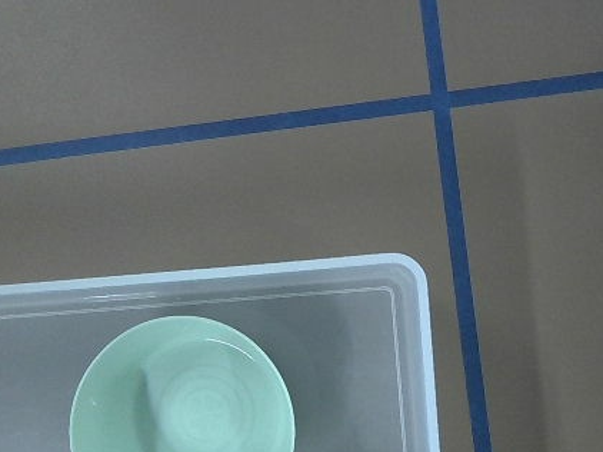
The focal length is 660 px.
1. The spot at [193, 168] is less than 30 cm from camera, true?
No.
